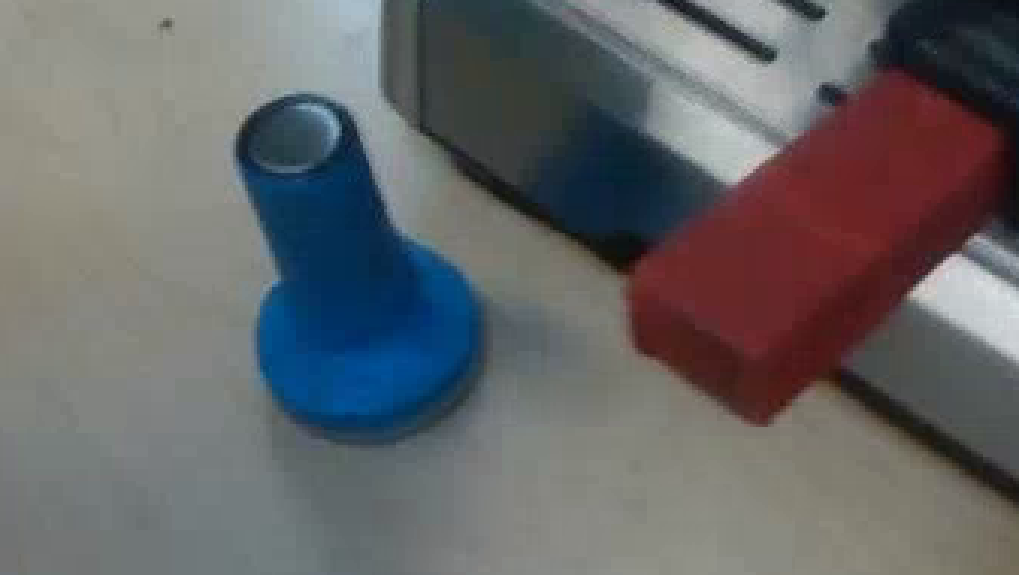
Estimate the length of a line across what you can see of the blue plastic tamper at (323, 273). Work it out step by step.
True span ≈ 7.2 cm
Edges: (236, 150), (428, 421)
Span in the image = √((428 - 236)² + (421 - 150)²) = 332 px
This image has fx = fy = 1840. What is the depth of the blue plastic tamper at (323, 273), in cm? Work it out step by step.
Distance = focal length · true span / span in the image = 1840 · 7.2 / 332 = 39.9 cm
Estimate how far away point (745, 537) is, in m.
0.386
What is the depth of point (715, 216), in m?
0.223
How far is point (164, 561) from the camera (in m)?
0.399
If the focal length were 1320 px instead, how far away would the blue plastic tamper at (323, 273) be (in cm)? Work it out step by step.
Distance = focal length · true span / span in the image = 1320 · 7.2 / 332 = 28.6 cm
